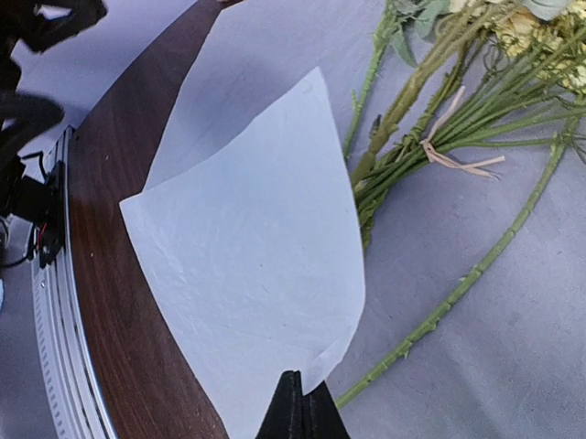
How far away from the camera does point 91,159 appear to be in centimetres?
36.7

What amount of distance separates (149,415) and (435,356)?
20.4 cm

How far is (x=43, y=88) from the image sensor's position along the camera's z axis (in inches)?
16.20

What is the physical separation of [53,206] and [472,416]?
0.515 m

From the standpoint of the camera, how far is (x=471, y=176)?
151 millimetres

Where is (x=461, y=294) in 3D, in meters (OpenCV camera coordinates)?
(0.080, 0.038, 0.134)

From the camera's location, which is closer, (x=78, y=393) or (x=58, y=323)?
(x=78, y=393)

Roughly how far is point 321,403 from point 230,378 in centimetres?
11.5

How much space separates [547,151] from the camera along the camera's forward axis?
0.134m

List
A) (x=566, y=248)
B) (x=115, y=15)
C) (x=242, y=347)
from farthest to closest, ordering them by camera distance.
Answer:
(x=115, y=15) > (x=242, y=347) > (x=566, y=248)

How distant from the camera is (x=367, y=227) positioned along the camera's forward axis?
168mm

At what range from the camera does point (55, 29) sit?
11.0 centimetres

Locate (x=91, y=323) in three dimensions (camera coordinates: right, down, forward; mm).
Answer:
(-204, 104, 248)

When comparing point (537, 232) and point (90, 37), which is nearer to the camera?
point (537, 232)

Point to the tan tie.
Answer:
[429,150]

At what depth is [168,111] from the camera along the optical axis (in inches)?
12.06

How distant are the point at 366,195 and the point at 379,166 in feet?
0.062

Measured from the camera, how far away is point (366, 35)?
0.729ft
